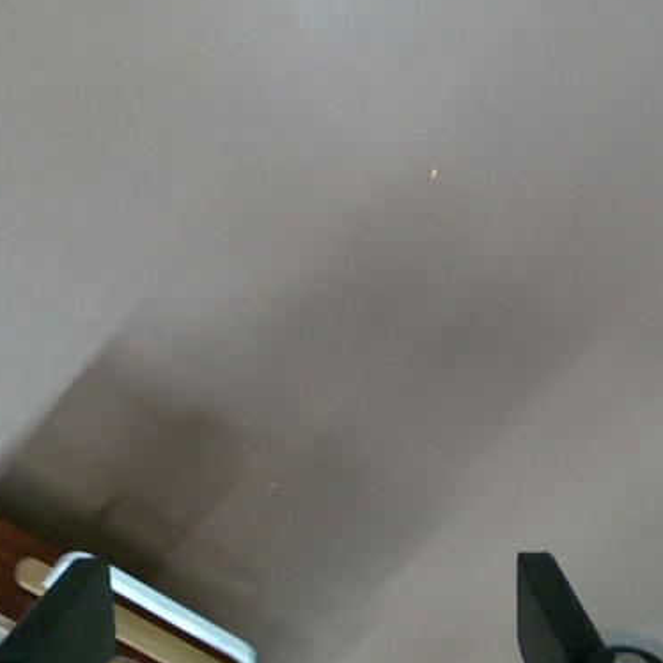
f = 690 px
What lateral and vertical jog brings the TCP onto the line toward the white U-shaped bar handle at x=126, y=585?
Options: 15 centimetres to the right, then 17 centimetres down | 15 centimetres to the right, then 17 centimetres up | 15 centimetres to the left, then 17 centimetres down | 15 centimetres to the left, then 17 centimetres up
15 centimetres to the left, then 17 centimetres down

Estimate the camera's range to the white U-shaped bar handle at x=126, y=585.
Options: 103 centimetres | 48 centimetres
48 centimetres

